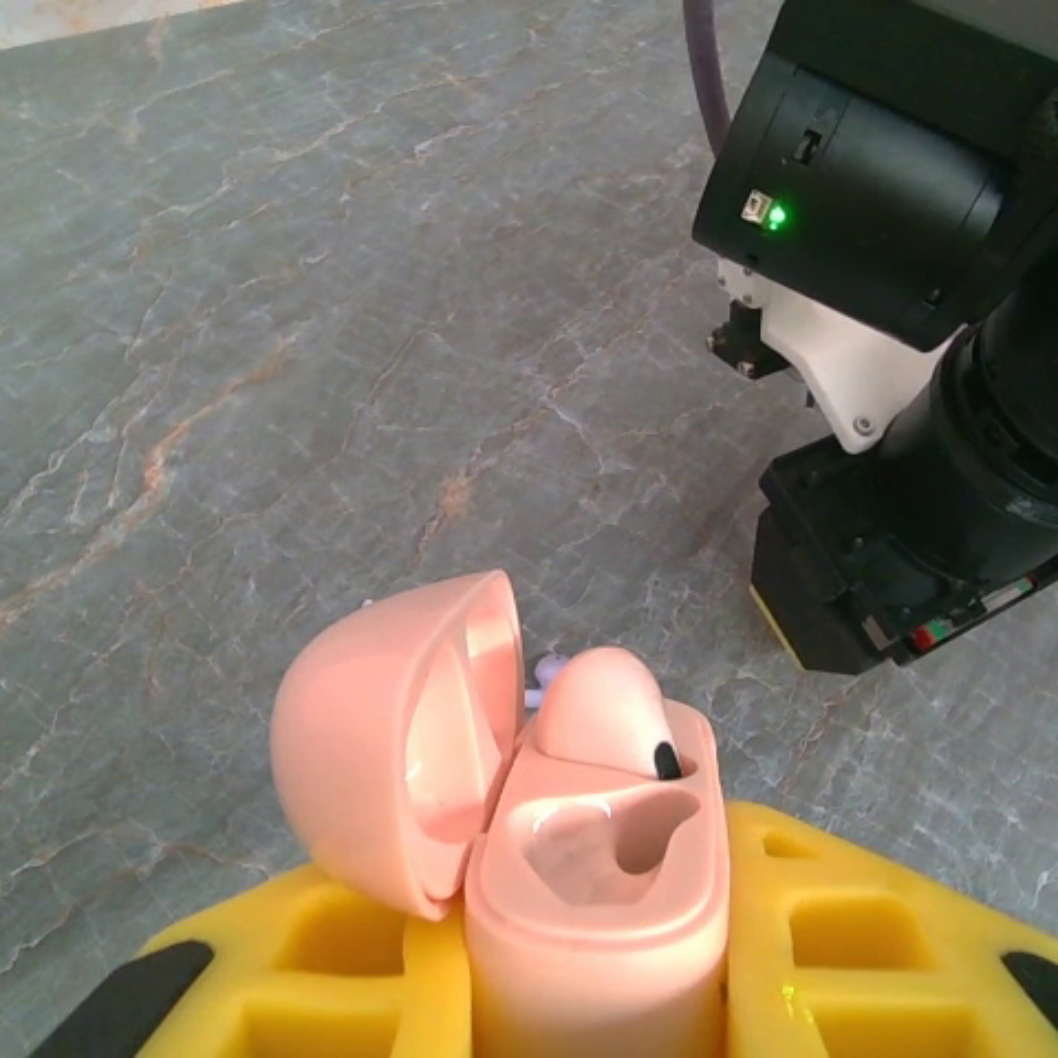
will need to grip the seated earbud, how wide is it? 1.2 centimetres
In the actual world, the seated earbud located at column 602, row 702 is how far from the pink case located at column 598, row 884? 1.7 centimetres
